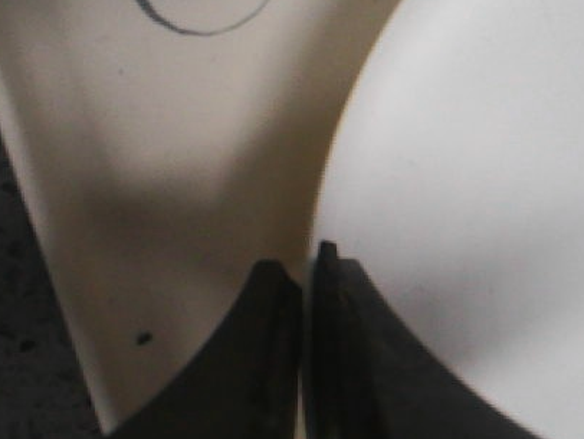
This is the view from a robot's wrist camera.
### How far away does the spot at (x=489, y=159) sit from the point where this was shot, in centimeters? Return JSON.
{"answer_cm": 15.4}

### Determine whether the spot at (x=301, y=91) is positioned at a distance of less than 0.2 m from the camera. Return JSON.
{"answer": true}

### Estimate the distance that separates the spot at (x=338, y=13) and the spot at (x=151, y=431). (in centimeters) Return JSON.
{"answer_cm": 9.5}

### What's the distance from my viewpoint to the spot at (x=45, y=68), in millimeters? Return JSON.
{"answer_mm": 123}

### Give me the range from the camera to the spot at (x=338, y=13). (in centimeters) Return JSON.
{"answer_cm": 14.0}

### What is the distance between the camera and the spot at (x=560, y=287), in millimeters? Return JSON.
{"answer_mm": 162}

